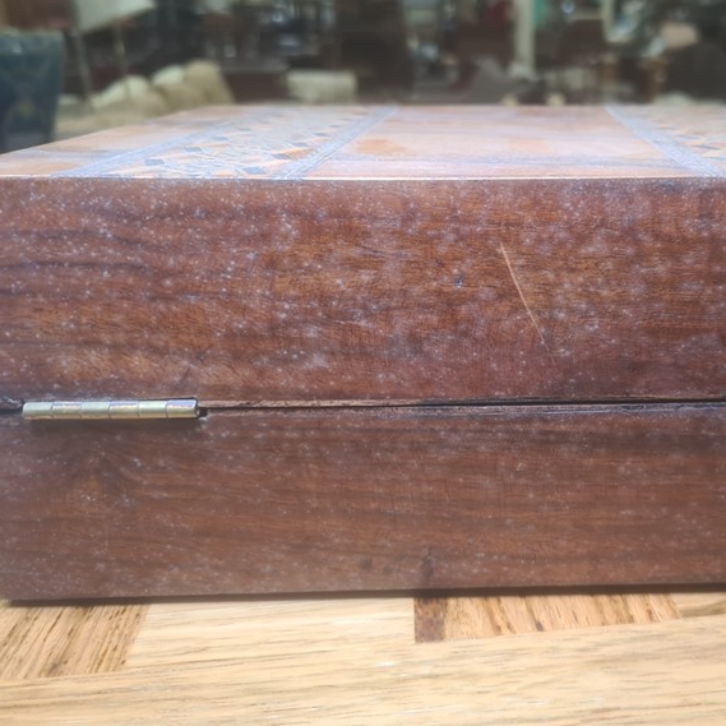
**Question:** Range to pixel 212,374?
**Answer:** 363 millimeters.

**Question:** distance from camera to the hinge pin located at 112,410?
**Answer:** 362 millimeters.

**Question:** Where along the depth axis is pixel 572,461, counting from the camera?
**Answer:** 378 millimeters.

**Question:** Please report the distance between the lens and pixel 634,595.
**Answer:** 392 millimeters.

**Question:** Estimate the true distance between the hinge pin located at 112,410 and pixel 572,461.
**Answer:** 134 millimeters.

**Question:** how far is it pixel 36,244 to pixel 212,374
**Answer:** 59 millimeters.

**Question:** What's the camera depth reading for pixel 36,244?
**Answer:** 349 millimeters.

